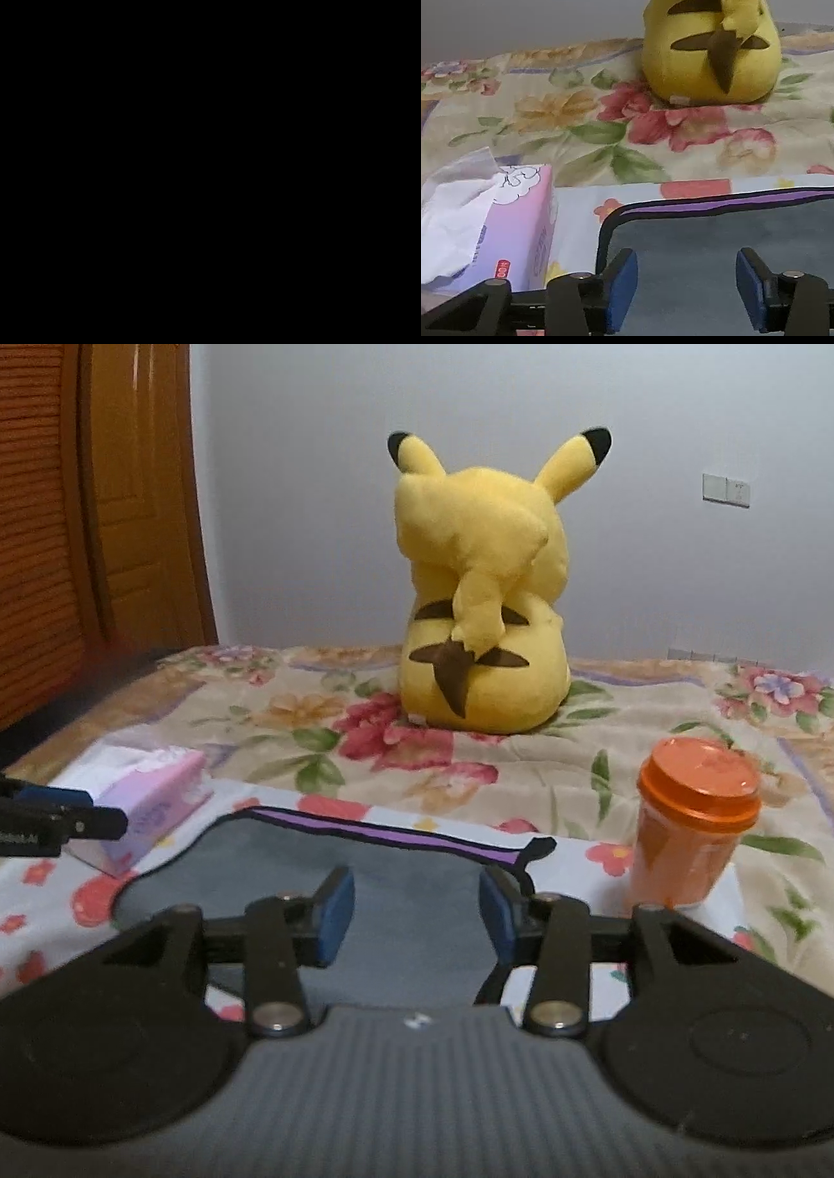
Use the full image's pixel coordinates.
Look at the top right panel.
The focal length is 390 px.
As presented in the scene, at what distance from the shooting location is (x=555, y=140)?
1.833 ft

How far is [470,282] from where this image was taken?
25.2 cm

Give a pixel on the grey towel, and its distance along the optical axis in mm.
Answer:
(759, 229), 342 mm

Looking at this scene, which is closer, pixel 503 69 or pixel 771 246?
pixel 771 246

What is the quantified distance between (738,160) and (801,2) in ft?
4.441

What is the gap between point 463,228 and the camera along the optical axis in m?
0.285

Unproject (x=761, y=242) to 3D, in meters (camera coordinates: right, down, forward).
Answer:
(0.118, 0.067, 0.326)

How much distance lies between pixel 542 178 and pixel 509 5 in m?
1.375

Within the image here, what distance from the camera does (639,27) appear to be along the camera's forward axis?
5.026ft

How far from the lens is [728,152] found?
50.2cm

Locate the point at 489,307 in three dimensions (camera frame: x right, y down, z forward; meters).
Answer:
(-0.034, 0.033, 0.086)

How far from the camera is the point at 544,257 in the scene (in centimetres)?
33.0

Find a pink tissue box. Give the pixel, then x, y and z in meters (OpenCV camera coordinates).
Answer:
(498,224), at (-0.103, 0.044, 0.295)

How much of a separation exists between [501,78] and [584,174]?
0.385m

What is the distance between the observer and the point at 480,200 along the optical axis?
31.4 cm

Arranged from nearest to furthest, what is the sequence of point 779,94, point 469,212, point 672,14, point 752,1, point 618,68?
point 469,212, point 752,1, point 672,14, point 779,94, point 618,68

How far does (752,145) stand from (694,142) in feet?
0.261

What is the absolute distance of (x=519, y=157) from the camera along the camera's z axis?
529 mm

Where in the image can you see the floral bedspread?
(816, 120)

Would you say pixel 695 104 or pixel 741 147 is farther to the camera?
pixel 695 104
